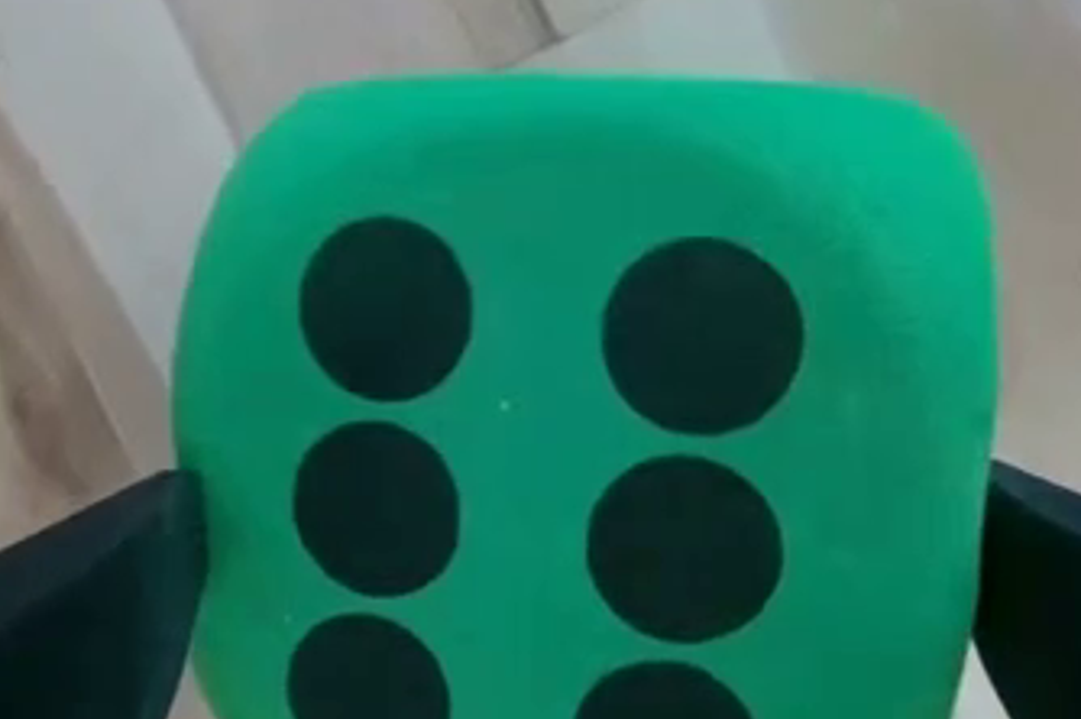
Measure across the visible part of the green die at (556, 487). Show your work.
Real size ≈ 7.1 cm
Opposite edges: (206, 480), (983, 497)
Size in the image = √((983 - 206)² + (497 - 480)²) = 777 px
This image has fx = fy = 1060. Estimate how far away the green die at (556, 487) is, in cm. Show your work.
Depth = focal length × real size / size in the image = 1060 × 7.1 / 777 = 9.7 cm
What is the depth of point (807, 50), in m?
0.165
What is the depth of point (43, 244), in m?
0.188
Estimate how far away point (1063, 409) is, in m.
0.167
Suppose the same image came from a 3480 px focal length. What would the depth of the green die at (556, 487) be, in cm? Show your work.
Depth = focal length × real size / size in the image = 3480 × 7.1 / 777 = 31.8 cm
